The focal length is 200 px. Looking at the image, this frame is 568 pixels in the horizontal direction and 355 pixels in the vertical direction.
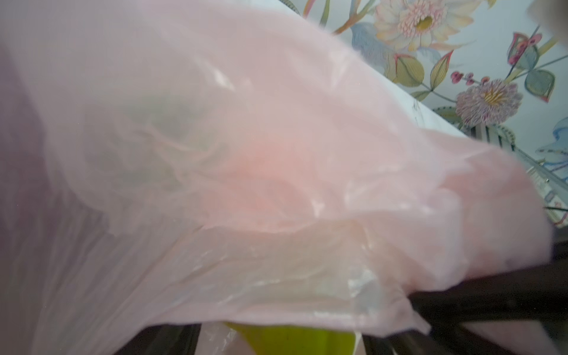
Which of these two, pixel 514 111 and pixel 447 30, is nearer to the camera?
pixel 447 30

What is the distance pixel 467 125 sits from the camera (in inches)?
15.64

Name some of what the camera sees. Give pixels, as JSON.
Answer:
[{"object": "plastic bag", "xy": [277, 153]}]

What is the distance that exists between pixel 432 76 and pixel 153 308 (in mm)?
502

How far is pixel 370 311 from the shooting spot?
0.280 ft

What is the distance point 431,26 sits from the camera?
0.326 meters

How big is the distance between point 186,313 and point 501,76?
511 mm

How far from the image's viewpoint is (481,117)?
1.234 ft

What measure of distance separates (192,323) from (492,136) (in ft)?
1.770

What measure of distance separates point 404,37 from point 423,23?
0.029m

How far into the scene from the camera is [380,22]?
0.354 meters

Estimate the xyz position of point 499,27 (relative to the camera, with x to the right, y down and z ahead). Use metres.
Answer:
(0.322, -0.201, 0.293)

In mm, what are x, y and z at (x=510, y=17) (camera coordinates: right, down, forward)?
(326, -208, 282)

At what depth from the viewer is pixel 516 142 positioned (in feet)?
1.237

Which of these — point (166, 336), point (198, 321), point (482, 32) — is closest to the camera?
point (166, 336)

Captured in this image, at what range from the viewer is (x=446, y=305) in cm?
7.7

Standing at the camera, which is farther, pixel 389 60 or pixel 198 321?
pixel 389 60

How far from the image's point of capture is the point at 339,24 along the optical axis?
15.14 inches
